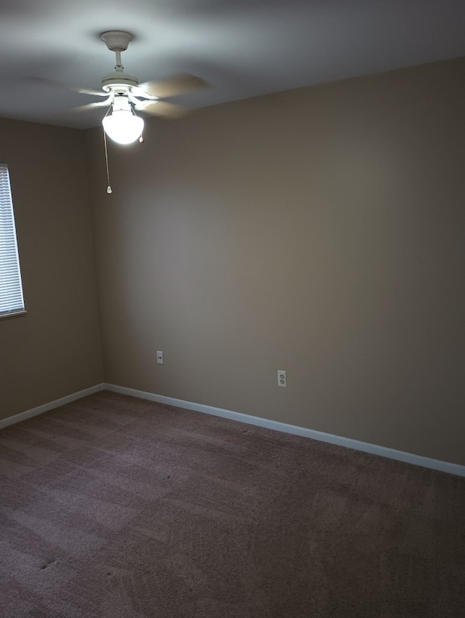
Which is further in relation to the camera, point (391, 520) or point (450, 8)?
point (391, 520)

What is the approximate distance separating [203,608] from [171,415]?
7.21 ft

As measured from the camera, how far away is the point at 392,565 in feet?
7.88

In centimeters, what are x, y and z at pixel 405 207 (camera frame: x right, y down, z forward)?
(107, -63, 311)

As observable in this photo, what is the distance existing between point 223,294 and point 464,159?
6.41 feet

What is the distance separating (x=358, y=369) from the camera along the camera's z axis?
3.46 meters

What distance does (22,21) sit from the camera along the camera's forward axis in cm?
211

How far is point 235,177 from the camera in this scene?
12.4 feet

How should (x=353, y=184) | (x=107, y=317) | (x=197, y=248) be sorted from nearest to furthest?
(x=353, y=184)
(x=197, y=248)
(x=107, y=317)

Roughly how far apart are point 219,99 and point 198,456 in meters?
2.54

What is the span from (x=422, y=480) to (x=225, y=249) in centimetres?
212

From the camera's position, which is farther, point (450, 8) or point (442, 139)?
point (442, 139)

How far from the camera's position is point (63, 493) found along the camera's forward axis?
316 cm

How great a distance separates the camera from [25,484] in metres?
3.28

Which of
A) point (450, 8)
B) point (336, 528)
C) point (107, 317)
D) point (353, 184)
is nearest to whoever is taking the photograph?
point (450, 8)

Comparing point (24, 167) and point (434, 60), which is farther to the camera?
point (24, 167)

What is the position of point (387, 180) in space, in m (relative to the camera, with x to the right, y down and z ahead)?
(0.97, -0.80, 3.15)

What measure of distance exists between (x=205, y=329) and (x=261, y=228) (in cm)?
100

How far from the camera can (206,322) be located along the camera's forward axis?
13.7 ft

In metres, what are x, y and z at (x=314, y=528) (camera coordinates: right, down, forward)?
(0.44, 1.18, 2.70)

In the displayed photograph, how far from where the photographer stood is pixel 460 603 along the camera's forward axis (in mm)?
2164

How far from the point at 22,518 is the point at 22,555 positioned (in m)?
0.35

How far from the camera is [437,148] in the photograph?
9.71ft
